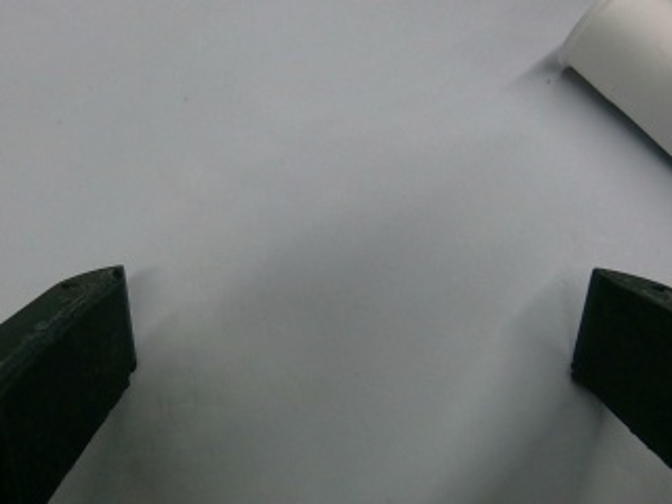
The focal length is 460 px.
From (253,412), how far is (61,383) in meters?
0.040

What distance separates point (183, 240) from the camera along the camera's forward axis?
0.354 feet

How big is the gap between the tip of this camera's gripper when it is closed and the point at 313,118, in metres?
0.046

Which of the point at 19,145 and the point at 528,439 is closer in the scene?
the point at 528,439

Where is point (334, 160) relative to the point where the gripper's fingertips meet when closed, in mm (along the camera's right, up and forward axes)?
(-5, 30, 7)

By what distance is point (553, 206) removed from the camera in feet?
0.379

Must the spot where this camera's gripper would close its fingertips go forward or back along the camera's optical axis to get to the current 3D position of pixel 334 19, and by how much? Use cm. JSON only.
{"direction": "forward", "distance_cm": 3.0}

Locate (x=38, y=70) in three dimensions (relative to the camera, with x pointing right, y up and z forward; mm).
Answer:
(-89, 55, 130)

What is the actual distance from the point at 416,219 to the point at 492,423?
48 millimetres

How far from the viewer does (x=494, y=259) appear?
0.109 meters

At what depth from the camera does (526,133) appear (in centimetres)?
12.6

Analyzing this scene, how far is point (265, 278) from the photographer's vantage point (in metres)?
0.104

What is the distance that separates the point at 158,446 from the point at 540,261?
0.093m

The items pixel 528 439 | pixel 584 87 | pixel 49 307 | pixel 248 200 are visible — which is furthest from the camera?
pixel 584 87

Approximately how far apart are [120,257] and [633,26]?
5.39 inches

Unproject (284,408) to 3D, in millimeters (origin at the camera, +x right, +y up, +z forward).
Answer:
(-11, -32, 92)

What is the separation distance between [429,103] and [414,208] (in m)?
0.035

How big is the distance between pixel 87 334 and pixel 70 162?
69mm

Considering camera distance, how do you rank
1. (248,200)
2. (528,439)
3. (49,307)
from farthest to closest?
(248,200), (528,439), (49,307)

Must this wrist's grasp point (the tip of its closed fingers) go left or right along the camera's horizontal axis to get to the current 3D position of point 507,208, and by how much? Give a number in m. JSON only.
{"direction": "right", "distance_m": 0.038}

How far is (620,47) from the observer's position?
117 millimetres

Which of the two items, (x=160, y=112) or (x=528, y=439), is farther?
(x=160, y=112)

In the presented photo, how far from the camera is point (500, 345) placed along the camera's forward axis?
0.327 ft

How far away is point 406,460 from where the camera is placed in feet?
0.291

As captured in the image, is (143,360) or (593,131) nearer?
(143,360)

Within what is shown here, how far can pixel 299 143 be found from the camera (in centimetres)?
12.1

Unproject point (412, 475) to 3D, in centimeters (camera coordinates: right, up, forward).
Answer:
(1.5, -4.3, 8.8)
